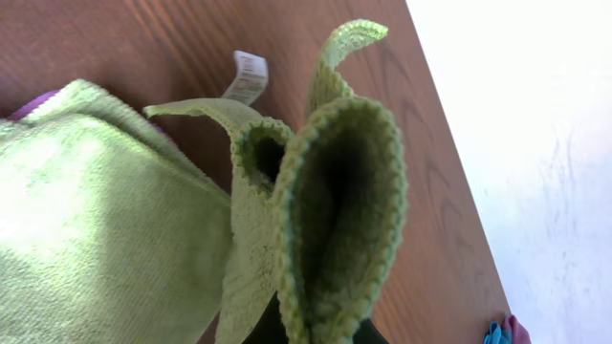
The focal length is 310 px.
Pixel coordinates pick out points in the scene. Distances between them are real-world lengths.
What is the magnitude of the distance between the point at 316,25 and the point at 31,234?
29.6 cm

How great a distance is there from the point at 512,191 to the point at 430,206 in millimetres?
229

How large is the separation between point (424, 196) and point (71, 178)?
45.9cm

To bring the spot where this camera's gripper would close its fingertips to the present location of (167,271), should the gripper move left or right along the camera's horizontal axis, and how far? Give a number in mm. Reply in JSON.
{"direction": "left", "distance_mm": 73}

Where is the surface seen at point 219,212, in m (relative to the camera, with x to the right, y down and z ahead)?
(-0.051, 0.023, 0.178)

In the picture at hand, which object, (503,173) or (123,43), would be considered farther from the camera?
(503,173)

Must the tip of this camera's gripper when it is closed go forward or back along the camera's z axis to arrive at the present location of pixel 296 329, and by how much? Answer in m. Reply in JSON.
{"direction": "back", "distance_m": 0.034}

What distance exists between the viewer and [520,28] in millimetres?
425

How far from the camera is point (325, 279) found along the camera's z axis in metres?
0.072

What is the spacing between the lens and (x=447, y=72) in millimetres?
507

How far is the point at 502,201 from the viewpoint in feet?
2.105

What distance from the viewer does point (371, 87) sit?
1.293 ft

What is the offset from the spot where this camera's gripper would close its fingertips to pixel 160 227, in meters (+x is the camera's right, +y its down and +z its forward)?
(-0.076, -0.005, 0.066)

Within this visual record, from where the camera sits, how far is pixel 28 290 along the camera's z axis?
0.456ft

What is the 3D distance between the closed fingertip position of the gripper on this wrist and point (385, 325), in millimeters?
398

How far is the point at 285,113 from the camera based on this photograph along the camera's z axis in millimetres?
301

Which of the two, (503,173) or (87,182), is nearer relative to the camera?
(87,182)

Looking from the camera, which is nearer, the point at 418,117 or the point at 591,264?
the point at 418,117

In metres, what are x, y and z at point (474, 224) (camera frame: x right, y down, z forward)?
(0.351, 0.108, 0.650)

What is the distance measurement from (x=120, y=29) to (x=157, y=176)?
0.117 meters

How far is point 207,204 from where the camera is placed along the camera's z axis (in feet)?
0.571

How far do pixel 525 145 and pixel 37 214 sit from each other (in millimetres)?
643

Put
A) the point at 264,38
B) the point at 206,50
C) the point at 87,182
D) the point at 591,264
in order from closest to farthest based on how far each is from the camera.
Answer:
1. the point at 87,182
2. the point at 206,50
3. the point at 264,38
4. the point at 591,264

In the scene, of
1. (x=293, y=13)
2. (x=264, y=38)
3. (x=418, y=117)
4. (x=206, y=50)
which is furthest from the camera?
(x=418, y=117)

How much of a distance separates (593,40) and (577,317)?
2.389ft

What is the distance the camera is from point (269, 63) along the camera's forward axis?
0.286 m

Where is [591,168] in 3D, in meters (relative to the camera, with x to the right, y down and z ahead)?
(0.469, -0.007, 0.508)
